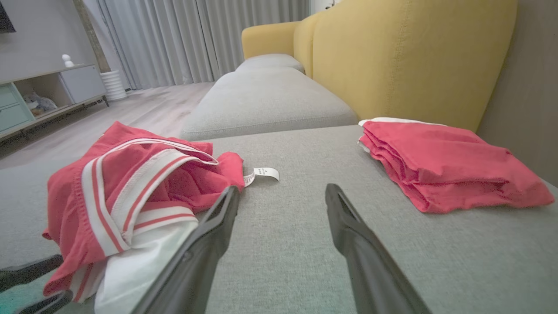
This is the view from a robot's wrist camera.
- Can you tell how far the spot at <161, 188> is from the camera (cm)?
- 20.1 cm
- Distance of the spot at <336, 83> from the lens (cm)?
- 92.8 cm
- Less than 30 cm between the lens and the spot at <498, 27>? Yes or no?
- no
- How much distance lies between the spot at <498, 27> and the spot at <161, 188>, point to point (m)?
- 0.740 m
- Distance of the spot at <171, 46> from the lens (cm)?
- 318.1 cm
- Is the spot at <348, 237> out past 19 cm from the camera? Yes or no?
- no
